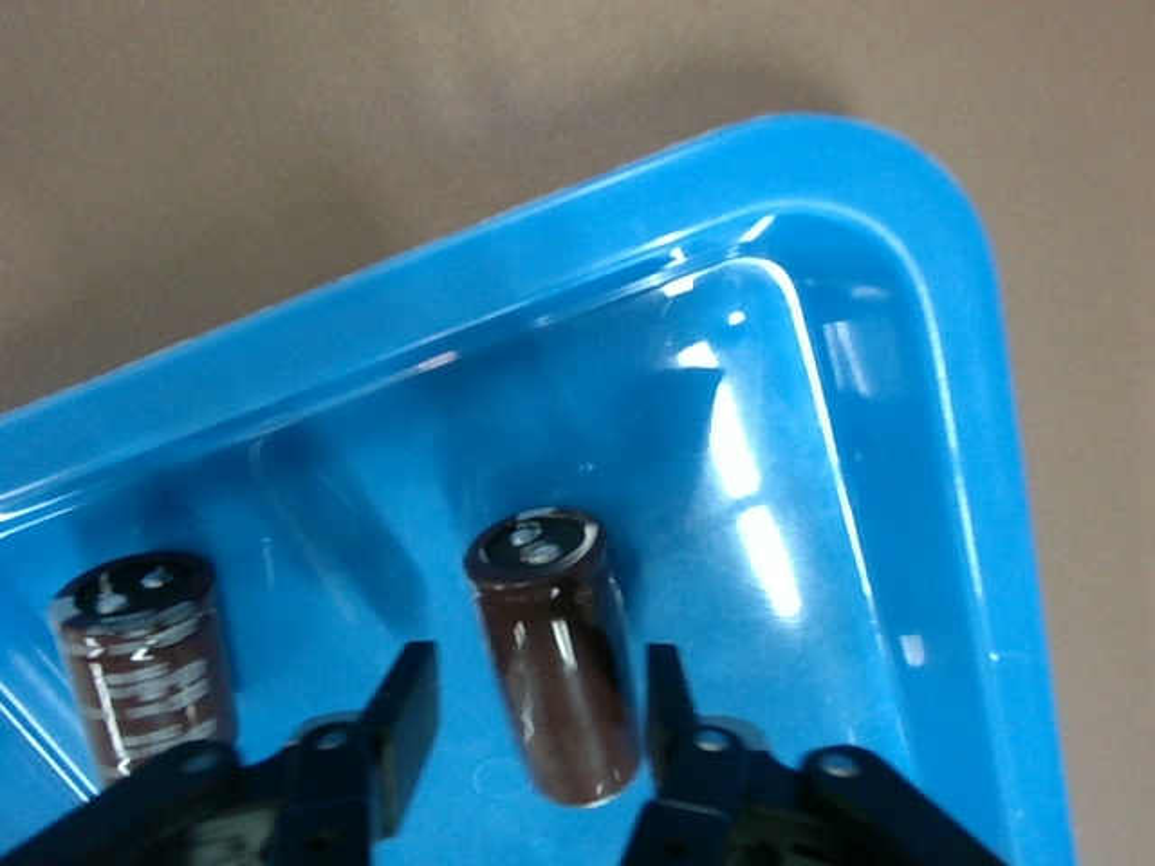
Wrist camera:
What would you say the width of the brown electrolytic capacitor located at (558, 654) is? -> 2.7cm
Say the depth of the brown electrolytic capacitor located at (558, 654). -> 13.7cm
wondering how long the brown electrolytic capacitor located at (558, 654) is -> 6.3cm
